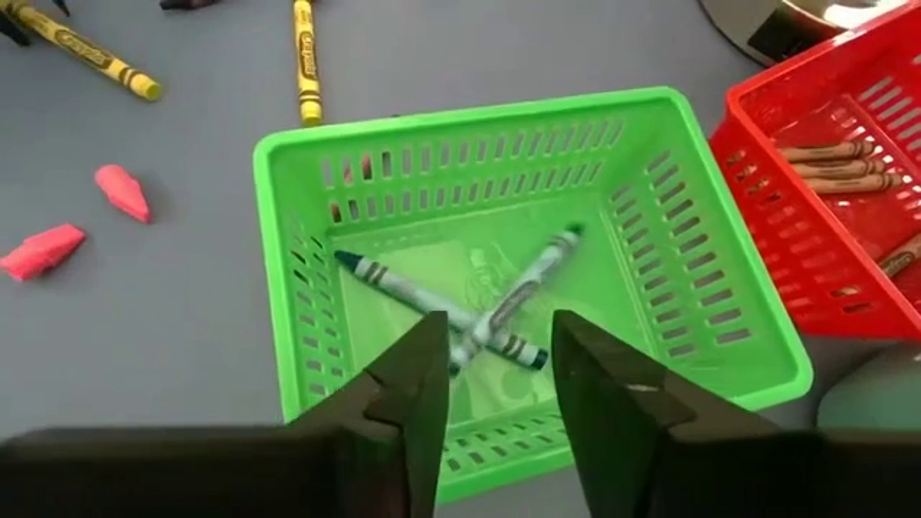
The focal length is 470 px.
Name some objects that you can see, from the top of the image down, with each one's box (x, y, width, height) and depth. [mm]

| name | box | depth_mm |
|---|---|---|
| yellow crayon | [294, 0, 28, 127] | 212 |
| red plastic basket | [711, 6, 210, 332] | 171 |
| green plastic basket | [255, 88, 557, 414] | 195 |
| brown crayon | [779, 141, 96, 22] | 235 |
| brown crayon | [791, 160, 94, 20] | 231 |
| pink eraser | [95, 164, 56, 59] | 182 |
| brown crayon | [804, 174, 98, 20] | 230 |
| pink eraser | [0, 223, 85, 58] | 170 |
| brown crayon | [879, 235, 42, 43] | 218 |
| green crayon | [335, 250, 215, 120] | 182 |

